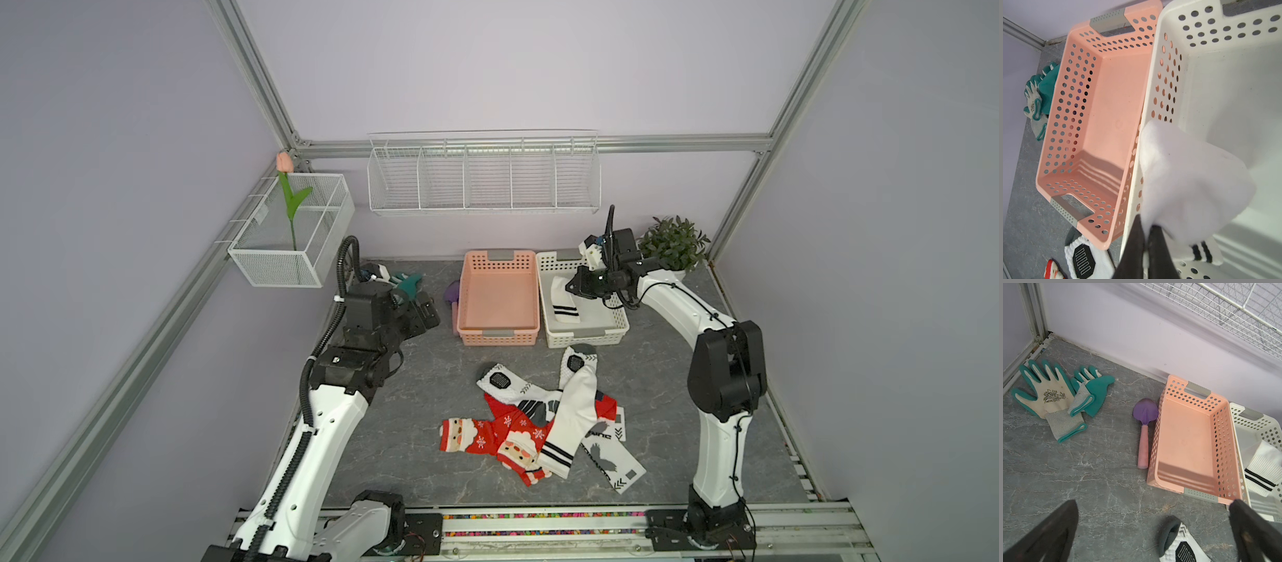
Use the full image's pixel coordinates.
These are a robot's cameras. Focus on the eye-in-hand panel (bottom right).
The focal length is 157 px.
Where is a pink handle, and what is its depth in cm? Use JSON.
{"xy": [1143, 428], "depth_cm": 41.1}
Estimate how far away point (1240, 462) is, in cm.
38.7
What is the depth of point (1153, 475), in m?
0.312
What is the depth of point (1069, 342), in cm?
52.3
